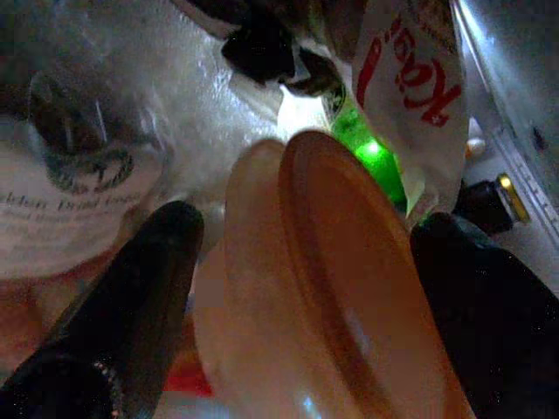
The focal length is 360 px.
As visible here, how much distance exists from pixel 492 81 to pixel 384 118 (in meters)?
0.232

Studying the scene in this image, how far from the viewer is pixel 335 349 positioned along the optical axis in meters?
0.074

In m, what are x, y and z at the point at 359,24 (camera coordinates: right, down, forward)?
(0.048, -0.113, 0.219)

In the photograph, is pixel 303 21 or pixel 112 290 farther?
pixel 303 21

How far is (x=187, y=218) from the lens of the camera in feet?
0.304

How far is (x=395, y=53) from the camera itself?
0.790ft

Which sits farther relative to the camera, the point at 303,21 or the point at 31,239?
the point at 303,21

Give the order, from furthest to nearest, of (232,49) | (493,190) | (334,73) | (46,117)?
(493,190)
(334,73)
(232,49)
(46,117)

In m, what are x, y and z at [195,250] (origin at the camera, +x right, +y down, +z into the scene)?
(-0.023, 0.012, 0.094)

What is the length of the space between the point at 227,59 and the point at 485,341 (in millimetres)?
224

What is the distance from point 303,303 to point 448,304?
33mm

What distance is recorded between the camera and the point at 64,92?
0.523ft

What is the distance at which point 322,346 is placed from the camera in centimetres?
7.4

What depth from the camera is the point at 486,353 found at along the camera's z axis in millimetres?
66

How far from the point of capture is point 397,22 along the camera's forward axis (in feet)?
0.763

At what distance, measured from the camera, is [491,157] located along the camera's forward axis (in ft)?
1.699

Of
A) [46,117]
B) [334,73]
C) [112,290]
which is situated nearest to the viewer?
[112,290]

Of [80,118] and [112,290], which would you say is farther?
[80,118]

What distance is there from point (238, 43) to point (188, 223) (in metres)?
0.182

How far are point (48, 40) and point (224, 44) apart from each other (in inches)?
4.33

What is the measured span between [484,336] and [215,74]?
0.218 m

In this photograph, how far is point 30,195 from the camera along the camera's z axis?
132 mm

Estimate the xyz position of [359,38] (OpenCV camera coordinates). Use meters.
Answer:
(0.046, -0.100, 0.210)
